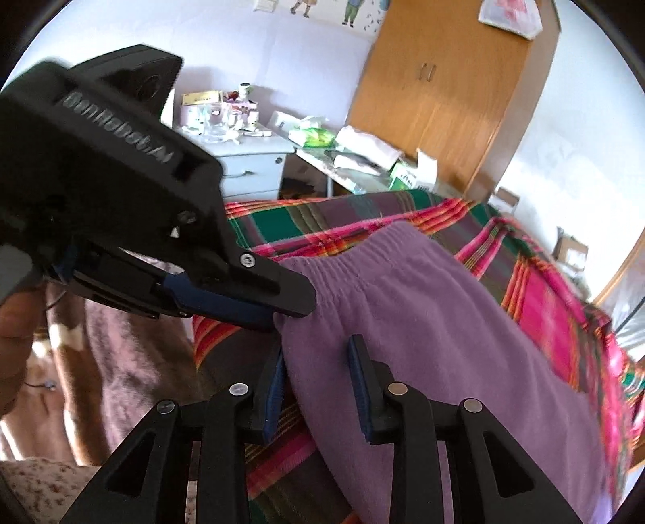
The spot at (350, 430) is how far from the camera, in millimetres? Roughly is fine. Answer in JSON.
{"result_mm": 90}
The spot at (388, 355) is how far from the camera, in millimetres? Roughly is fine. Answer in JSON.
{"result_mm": 115}
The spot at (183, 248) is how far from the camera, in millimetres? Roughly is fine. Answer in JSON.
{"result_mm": 63}
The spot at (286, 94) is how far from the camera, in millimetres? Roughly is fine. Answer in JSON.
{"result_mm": 960}
